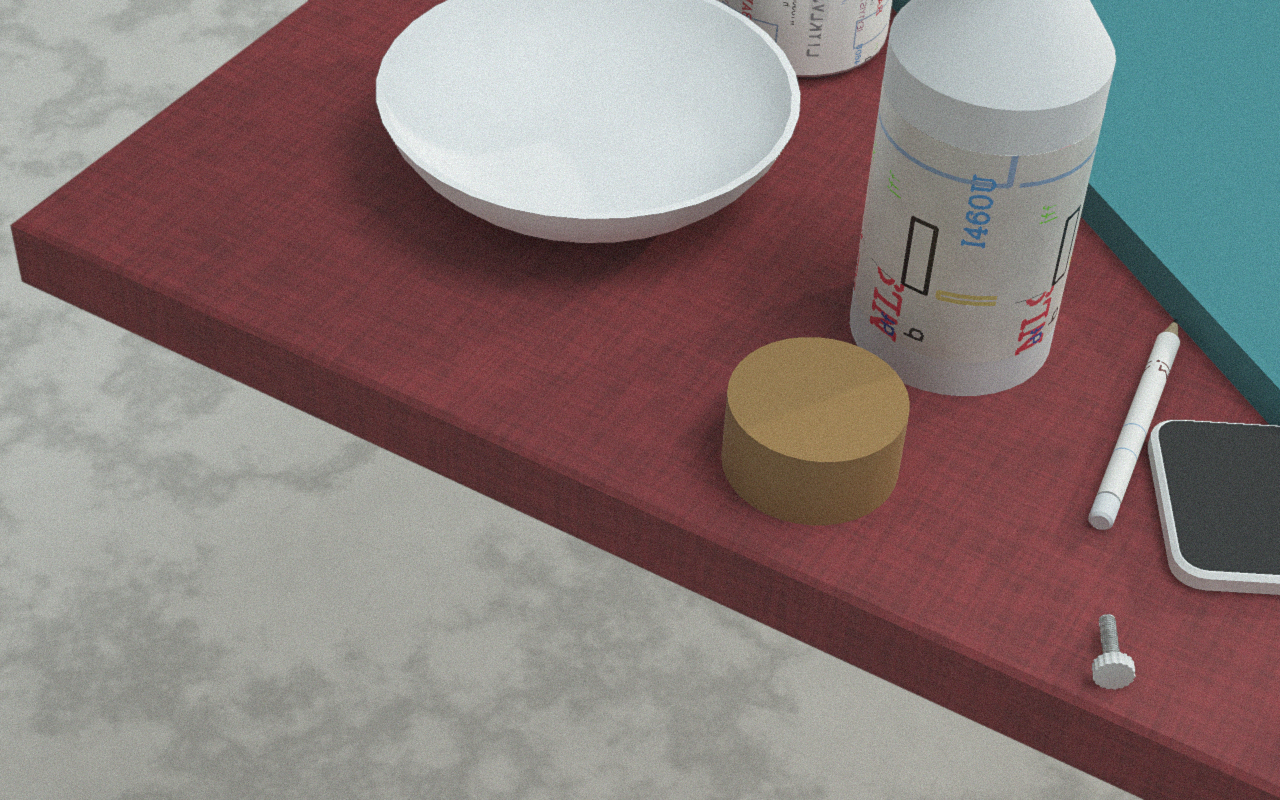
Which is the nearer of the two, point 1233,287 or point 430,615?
point 1233,287

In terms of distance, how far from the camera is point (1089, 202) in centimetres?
77.7

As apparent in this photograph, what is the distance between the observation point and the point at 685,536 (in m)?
0.667

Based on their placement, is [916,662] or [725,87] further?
[725,87]

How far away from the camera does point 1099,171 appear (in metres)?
0.800

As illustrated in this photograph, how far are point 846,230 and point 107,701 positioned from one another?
798 millimetres

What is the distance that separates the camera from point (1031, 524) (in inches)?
26.38

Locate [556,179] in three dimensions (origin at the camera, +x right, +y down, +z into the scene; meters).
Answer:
(-0.030, -0.080, 0.782)

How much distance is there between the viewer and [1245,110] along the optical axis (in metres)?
0.833

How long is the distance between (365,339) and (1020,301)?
21.6 cm

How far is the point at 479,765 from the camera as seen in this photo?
137.6 cm

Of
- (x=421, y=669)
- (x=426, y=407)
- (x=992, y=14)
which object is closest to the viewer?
(x=992, y=14)

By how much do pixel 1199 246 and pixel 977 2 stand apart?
7.17 inches

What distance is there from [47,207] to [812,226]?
272mm

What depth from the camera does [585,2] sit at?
0.824m

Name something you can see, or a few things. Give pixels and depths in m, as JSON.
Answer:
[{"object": "pen", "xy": [1134, 429], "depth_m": 0.692}, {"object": "bowl", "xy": [588, 111], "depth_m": 0.813}]

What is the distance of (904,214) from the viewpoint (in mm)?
675

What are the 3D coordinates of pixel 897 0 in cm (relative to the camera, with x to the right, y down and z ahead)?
(10.5, -16.2, 87.6)
